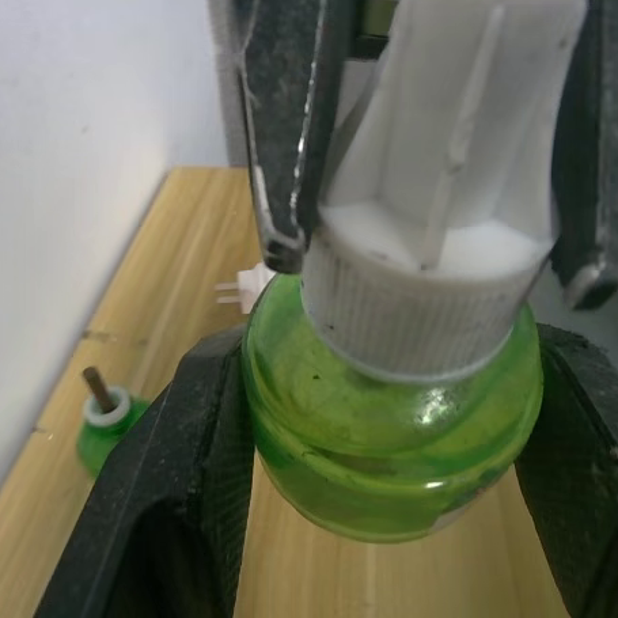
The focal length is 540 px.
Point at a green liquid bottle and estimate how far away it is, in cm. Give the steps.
Location: (378, 461)
Edge pixels: (249, 398), (529, 434)
Size in the image = sqrt((529 - 249)^2 + (434 - 398)^2) = 282 px
Actual size: about 3.6 cm
Distance from the camera = focal length * actual size / size in the image = 540 * 3.6 / 282 = 6.9 cm
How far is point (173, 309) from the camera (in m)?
0.396
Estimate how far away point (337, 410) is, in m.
0.064
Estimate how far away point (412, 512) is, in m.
0.066
